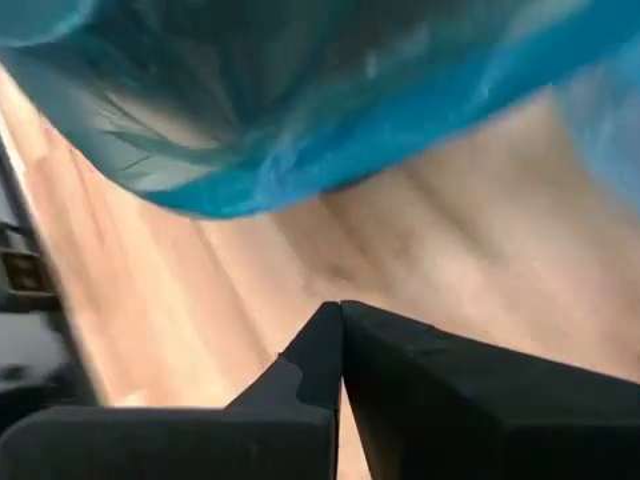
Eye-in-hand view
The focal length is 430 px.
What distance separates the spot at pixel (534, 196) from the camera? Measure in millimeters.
285 mm
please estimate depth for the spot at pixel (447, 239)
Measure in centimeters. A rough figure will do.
29 cm
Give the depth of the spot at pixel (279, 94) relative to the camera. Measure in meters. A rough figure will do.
0.14 m
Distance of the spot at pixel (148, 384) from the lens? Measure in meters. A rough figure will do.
0.33 m
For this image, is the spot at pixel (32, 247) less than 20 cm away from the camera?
no
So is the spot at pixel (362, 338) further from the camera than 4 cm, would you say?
yes
